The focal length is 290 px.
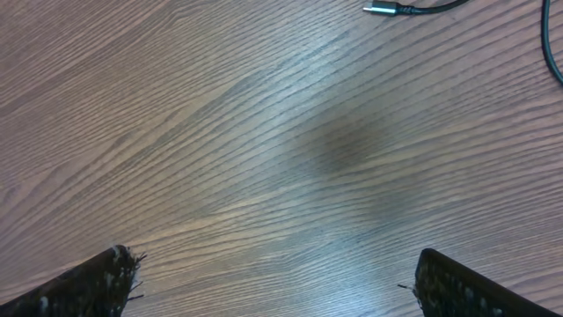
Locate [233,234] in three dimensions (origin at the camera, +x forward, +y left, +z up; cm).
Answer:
(32.3, 5.1, -8.8)

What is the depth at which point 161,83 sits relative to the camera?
305 millimetres

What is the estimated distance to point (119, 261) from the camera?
8.4 cm

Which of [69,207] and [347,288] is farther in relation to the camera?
[69,207]

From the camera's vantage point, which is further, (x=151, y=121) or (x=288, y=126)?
(x=151, y=121)

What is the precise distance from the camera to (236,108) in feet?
0.97

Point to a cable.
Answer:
[413, 8]

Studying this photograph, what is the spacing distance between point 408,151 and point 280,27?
172mm

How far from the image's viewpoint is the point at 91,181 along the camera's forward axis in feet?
1.12

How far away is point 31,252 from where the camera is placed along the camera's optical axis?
1.242 ft

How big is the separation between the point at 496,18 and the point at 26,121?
0.51 metres

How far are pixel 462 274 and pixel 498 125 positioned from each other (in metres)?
0.25

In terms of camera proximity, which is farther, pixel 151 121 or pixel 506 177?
pixel 151 121

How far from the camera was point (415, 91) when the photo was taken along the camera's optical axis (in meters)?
0.27

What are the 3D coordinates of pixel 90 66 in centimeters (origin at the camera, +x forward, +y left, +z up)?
(31.6, 21.1, 10.1)

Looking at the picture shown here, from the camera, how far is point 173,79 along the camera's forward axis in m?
0.30

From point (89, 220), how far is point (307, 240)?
0.27m

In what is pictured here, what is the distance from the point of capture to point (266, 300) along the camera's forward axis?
1.088ft
